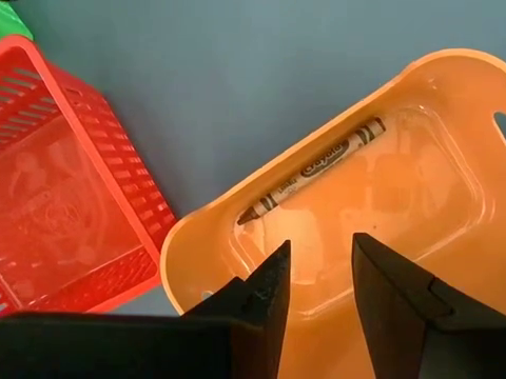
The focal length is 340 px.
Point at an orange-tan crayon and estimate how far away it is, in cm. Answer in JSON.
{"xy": [371, 130], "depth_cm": 16.0}
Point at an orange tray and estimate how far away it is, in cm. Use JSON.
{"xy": [432, 190], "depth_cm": 17.5}
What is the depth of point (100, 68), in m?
0.18
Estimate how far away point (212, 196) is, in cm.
19.3
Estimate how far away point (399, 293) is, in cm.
7.0
